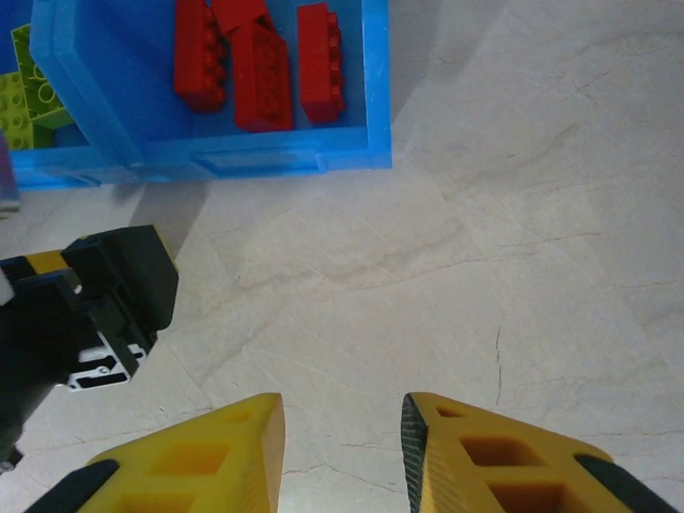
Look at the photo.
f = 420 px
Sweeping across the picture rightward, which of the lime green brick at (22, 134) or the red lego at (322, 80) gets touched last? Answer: the red lego
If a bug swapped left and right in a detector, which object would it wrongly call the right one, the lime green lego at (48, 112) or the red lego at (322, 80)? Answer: the lime green lego
